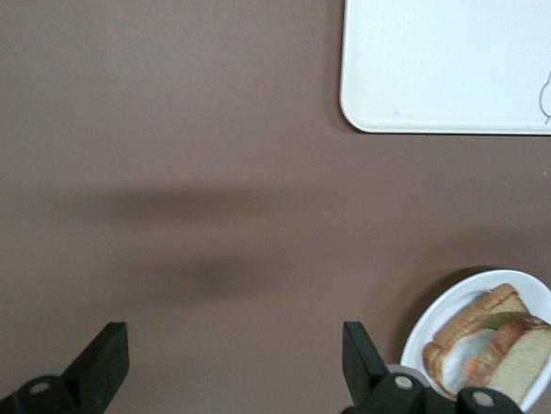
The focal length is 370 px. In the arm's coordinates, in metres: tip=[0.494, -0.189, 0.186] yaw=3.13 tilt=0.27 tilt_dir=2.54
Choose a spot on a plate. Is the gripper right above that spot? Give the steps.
Plate: at (537, 296)
Where the gripper would land: (201, 211)
Offset right in the image ~ 0.380 m
Offset up in the image ~ -0.127 m
Image right, in the arm's axes = (cos(yaw), sin(yaw)) = (cos(3.13), sin(3.13)) = (-1.000, 0.012)
Image up, in the arm's axes = (-sin(yaw), cos(yaw)) = (-0.012, -1.000)
Move = offset right * image right + offset up * image up = 0.380 * (-1.000, 0.012) + (-0.127) * (-0.012, -1.000) = (-0.378, 0.132) m
Goal = tip + move = (0.494, -0.189) + (-0.378, 0.132) = (0.116, -0.057) m
Distance to move = sqrt((-0.378)**2 + 0.132**2) = 0.400 m
Lined up (within 0.02 m)? 0.400 >= 0.02, so no
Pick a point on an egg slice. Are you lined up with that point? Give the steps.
Egg slice: at (458, 361)
Where the gripper would land: (201, 211)
Offset right in the image ~ 0.279 m
Offset up in the image ~ -0.195 m
Image right, in the arm's axes = (cos(yaw), sin(yaw)) = (cos(3.13), sin(3.13)) = (-1.000, 0.012)
Image up, in the arm's axes = (-sin(yaw), cos(yaw)) = (-0.012, -1.000)
Move = offset right * image right + offset up * image up = 0.279 * (-1.000, 0.012) + (-0.195) * (-0.012, -1.000) = (-0.277, 0.198) m
Goal = tip + move = (0.494, -0.189) + (-0.277, 0.198) = (0.217, 0.009) m
Distance to move = sqrt((-0.277)**2 + 0.198**2) = 0.340 m
Lined up (within 0.02 m)? 0.340 >= 0.02, so no
